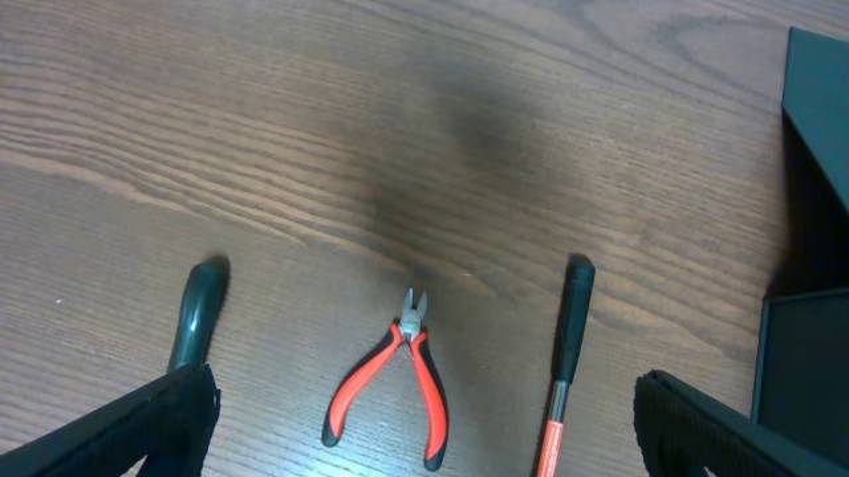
**Question:** Which sideways move, left or right, gets the gripper away from the curved black-and-red handle seen at x=366, y=369?
**Answer:** Right

**Question:** In the wrist camera image, does the curved black-and-red handle seen at x=366, y=369 need to be moved right or left to be at the black handle seen at x=204, y=292?
**Answer:** Left

**Question:** In image coordinates, must the curved black-and-red handle seen at x=366, y=369 move up or down to reach the black handle seen at x=204, y=292?
**Answer:** Up

